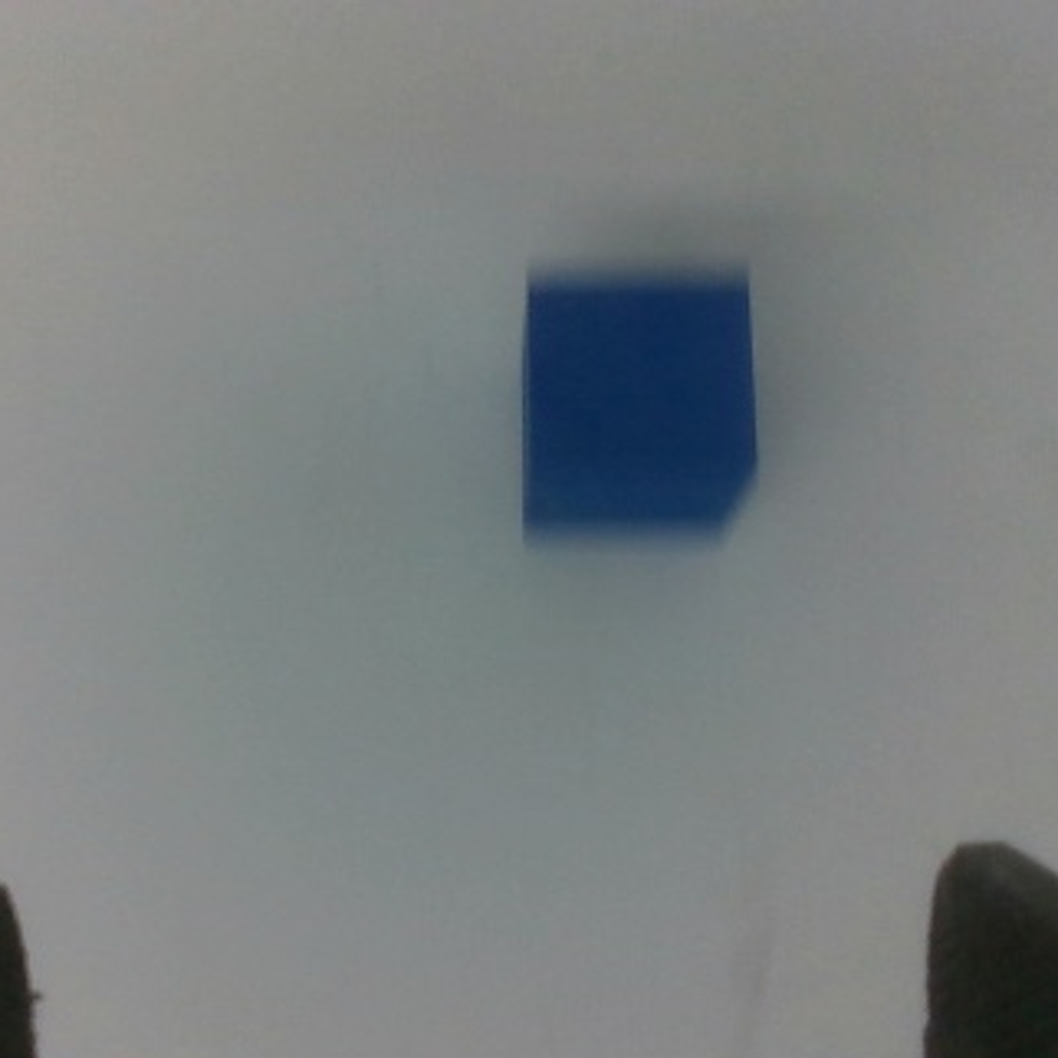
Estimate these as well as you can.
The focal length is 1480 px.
the blue cube at [642, 402] physical width: 4.7 cm
